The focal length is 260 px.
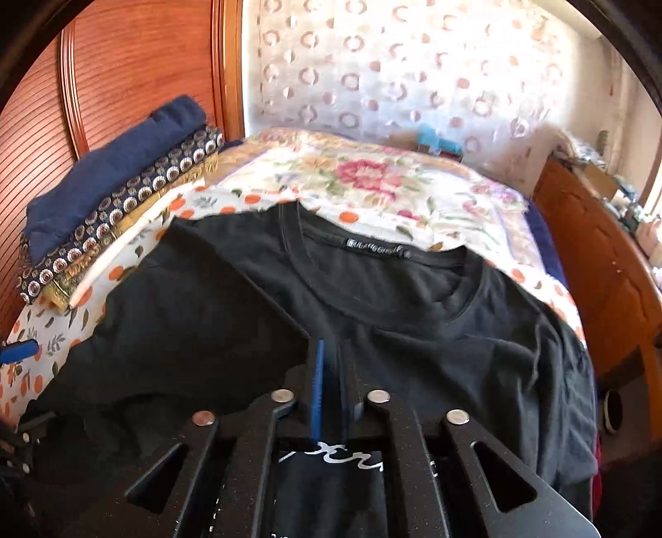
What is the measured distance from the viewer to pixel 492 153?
1343 millimetres

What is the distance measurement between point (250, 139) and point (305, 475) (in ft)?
4.014

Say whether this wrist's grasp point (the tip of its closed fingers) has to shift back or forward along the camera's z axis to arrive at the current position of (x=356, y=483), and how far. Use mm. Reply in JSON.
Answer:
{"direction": "back", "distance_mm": 36}

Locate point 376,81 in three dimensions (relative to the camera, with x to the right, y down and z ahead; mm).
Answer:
(350, -1414, 1304)

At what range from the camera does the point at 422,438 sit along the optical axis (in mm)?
56

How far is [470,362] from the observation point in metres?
0.129

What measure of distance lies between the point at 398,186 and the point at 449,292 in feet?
2.482

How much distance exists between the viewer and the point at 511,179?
1.397 metres

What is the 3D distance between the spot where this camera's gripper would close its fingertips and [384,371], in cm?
3.2

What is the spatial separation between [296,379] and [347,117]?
6.438 ft

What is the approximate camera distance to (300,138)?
1.030m

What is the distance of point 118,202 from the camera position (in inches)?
8.07

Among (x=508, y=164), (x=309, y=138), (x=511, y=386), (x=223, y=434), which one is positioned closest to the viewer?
(x=223, y=434)

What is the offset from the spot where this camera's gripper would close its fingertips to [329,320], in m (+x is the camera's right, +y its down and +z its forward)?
(0.001, -0.017, 0.021)

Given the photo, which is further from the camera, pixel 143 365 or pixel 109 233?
pixel 109 233

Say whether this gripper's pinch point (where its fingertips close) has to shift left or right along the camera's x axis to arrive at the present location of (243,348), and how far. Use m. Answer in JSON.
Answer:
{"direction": "left", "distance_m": 0.047}

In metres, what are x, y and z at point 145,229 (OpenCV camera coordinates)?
(-0.194, -0.062, 0.219)

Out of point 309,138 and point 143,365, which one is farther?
point 309,138

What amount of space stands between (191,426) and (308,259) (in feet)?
0.455

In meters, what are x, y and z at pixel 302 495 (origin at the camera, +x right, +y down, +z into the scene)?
(-0.011, 0.097, 0.089)

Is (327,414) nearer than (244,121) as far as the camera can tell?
Yes

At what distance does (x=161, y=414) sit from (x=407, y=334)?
14.9 cm

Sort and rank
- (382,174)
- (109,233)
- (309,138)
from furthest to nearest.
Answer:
(309,138) > (382,174) > (109,233)

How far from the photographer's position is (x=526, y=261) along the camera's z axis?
0.631 meters

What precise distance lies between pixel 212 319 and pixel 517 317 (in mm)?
212

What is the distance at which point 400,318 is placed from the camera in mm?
149

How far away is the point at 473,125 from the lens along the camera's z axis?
1281 mm
